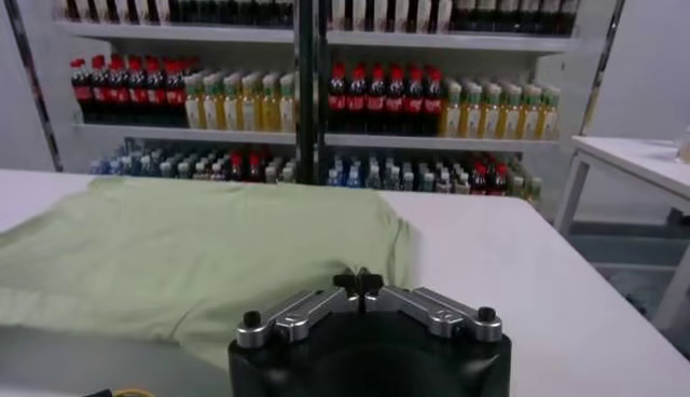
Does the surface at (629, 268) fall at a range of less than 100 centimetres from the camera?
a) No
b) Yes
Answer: a
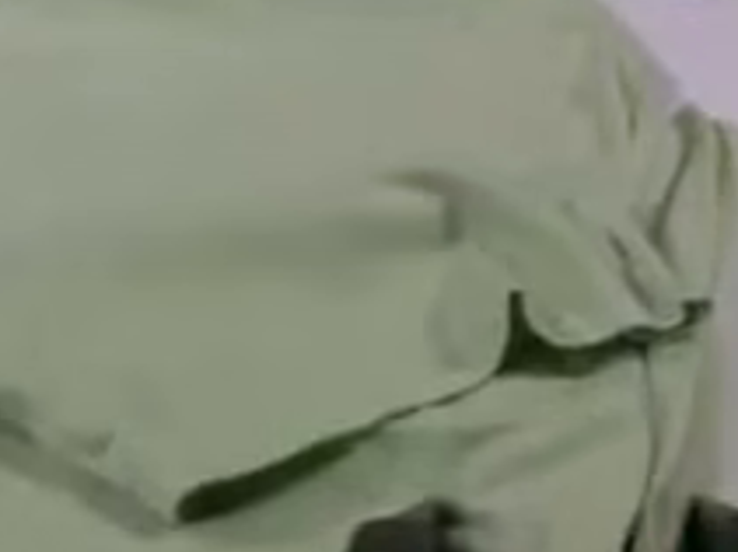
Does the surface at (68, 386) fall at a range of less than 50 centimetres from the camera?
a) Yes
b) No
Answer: a
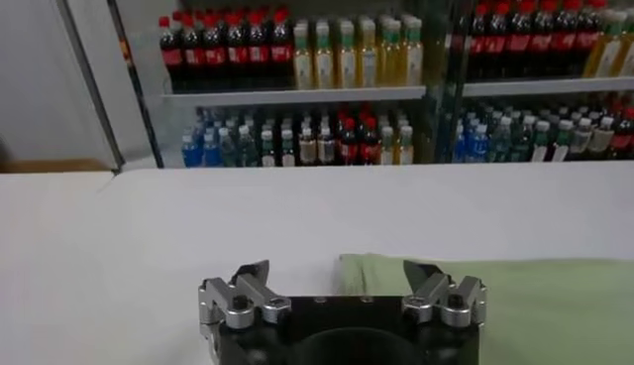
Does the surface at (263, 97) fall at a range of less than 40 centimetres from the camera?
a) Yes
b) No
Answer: b
